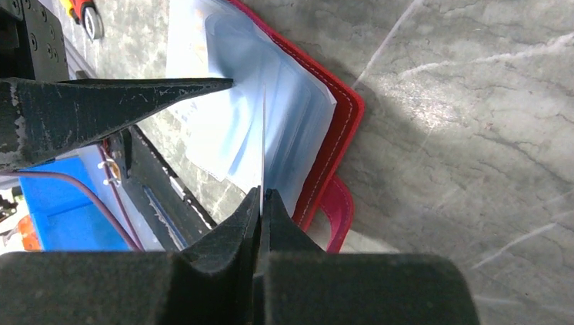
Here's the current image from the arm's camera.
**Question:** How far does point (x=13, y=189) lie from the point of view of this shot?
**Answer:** In this image, the depth of point (x=13, y=189) is roughly 119.6 centimeters.

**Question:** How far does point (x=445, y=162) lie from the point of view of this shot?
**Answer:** In this image, the depth of point (x=445, y=162) is roughly 11.4 centimeters.

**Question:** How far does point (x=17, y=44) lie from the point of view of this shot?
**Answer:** In this image, the depth of point (x=17, y=44) is roughly 11.3 centimeters.

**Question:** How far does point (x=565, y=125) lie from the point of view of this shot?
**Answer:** In this image, the depth of point (x=565, y=125) is roughly 8.8 centimeters.

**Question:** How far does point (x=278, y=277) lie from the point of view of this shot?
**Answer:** In this image, the depth of point (x=278, y=277) is roughly 3.2 centimeters.

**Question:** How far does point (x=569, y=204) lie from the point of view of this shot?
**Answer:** In this image, the depth of point (x=569, y=204) is roughly 9.2 centimeters.

